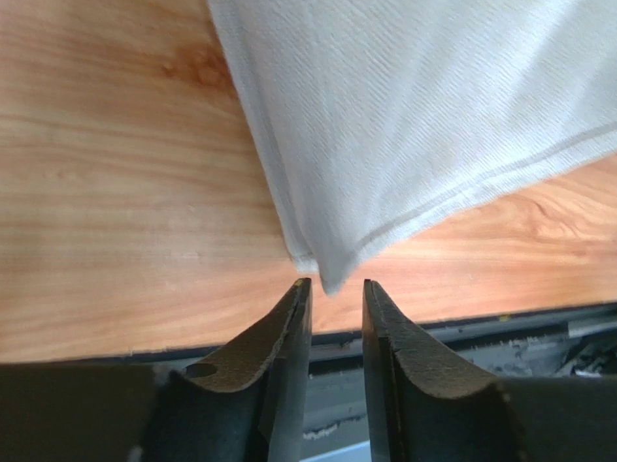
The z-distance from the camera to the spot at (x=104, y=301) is 14.3 cm.
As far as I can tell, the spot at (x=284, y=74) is 10.6 cm from the camera.
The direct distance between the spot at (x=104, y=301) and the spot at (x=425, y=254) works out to 13.2 cm.
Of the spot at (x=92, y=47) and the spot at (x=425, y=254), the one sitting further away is the spot at (x=425, y=254).
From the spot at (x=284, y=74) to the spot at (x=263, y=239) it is 6.1 cm.
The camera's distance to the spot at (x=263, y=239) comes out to 14.9 cm.
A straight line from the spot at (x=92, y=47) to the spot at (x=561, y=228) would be 23.1 cm long.
